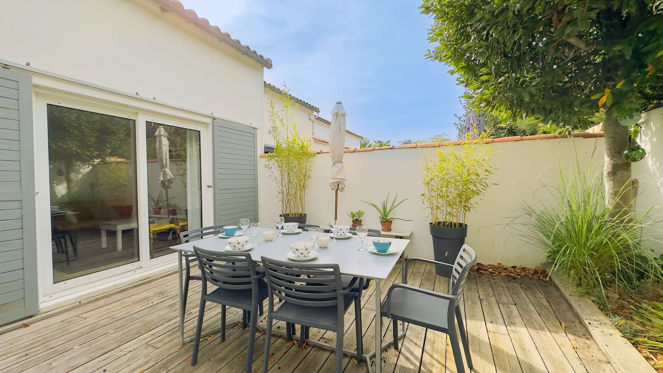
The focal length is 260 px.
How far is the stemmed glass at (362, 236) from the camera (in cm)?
196.9
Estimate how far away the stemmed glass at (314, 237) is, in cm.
206.8
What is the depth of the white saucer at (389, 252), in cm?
186.5
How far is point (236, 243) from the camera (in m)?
1.892
